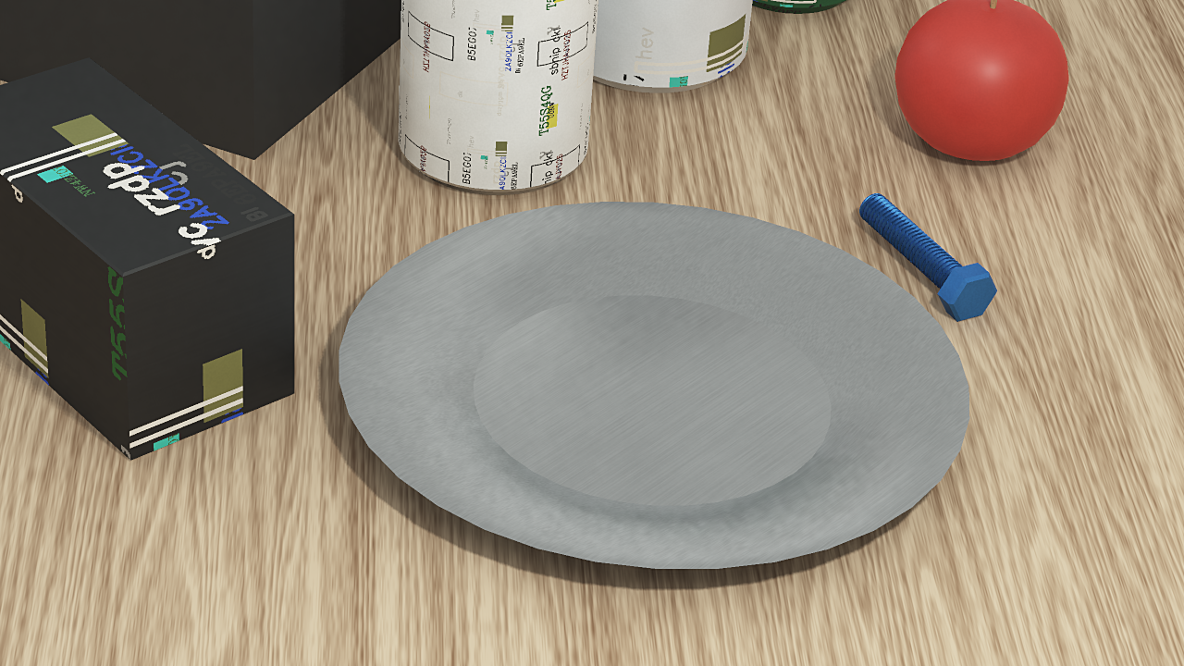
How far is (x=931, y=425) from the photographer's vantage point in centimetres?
91.6

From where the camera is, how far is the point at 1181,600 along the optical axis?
0.869 metres

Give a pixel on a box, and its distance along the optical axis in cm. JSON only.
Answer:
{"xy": [138, 263], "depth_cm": 85.9}

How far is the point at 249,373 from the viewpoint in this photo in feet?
2.989

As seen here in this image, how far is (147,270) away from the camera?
0.859 metres

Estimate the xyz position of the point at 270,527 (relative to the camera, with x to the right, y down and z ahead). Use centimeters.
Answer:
(-10.2, 6.2, 87.1)

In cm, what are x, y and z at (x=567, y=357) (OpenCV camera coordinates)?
(-0.9, 0.9, 95.2)

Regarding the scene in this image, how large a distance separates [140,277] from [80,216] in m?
0.036

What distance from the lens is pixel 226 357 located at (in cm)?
90.0

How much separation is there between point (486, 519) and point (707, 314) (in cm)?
15.7

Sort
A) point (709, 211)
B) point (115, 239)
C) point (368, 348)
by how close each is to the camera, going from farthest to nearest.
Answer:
point (709, 211) > point (368, 348) > point (115, 239)

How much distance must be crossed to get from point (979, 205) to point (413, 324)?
9.59 inches

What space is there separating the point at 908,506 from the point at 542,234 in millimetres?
195

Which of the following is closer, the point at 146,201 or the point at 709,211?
the point at 146,201

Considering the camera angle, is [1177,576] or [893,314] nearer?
[1177,576]

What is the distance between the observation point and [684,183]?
3.480ft

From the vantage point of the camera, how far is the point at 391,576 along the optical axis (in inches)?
33.66

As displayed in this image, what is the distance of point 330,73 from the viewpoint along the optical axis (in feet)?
3.587
